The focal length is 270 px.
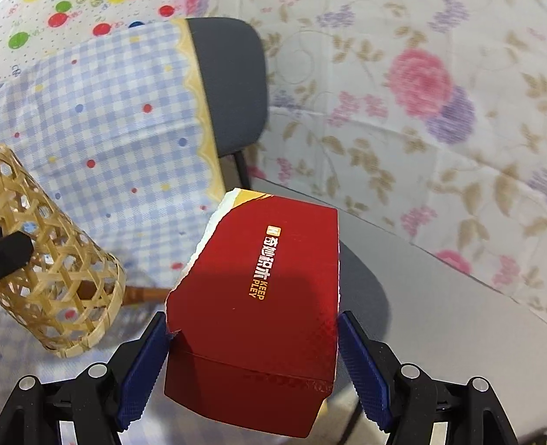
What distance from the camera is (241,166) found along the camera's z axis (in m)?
0.487

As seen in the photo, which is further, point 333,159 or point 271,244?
point 333,159

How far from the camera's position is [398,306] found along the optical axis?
1.705ft

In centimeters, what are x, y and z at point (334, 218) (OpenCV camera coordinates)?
(4.1, -0.3, 17.7)

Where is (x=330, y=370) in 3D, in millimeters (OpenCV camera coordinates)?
(24, 60, 96)

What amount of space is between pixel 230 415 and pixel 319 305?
0.066 m

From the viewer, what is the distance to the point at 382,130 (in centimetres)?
41.3

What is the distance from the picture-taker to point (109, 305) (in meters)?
0.144

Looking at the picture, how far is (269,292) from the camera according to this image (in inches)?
4.94

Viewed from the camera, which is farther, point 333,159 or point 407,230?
point 333,159

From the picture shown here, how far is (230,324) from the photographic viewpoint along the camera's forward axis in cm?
10.9

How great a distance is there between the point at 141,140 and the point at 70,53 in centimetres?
23.3

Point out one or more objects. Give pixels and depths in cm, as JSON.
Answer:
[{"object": "floral sheet", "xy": [446, 94], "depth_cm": 30.7}, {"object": "grey chair", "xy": [228, 81], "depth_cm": 41.1}]

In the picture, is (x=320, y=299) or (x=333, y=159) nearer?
(x=320, y=299)

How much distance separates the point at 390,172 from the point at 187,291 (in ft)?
1.363

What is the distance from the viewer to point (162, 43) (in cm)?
35.8

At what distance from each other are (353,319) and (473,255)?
40.0cm

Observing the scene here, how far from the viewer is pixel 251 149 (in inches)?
26.19
